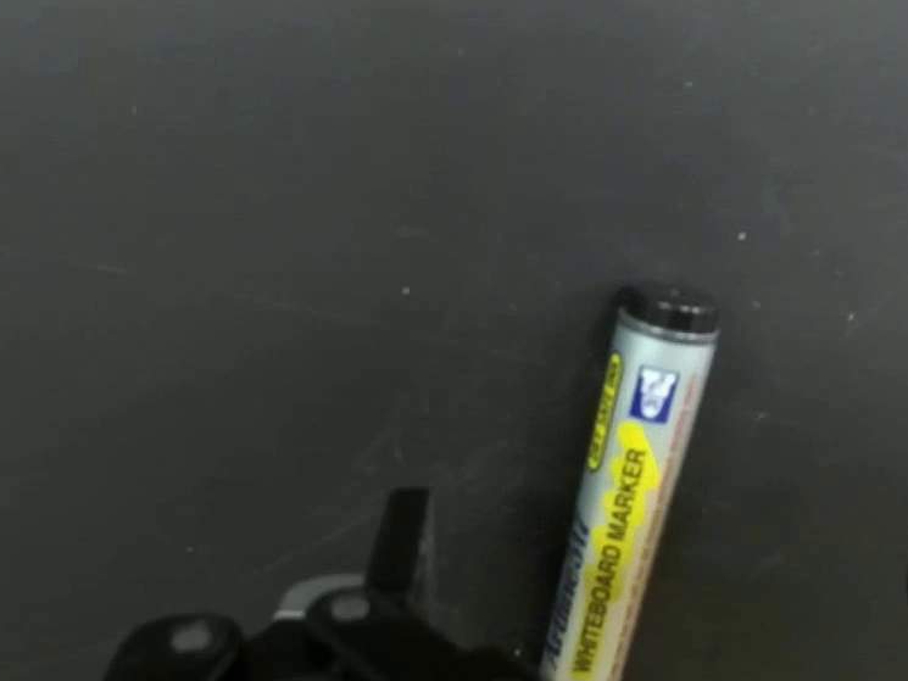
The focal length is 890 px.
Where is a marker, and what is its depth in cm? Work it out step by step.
Pixel: (628, 502)
Edges: (579, 489), (666, 508)
Apparent size = sqrt((666 - 579)^2 + (508 - 489)^2) = 89 px
Actual size ≈ 1.7 cm
Distance = focal length * actual size / apparent size = 890 * 1.7 / 89 = 17.0 cm
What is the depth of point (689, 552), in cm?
20.0
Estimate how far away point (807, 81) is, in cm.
16.2
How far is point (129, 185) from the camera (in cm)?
16.1
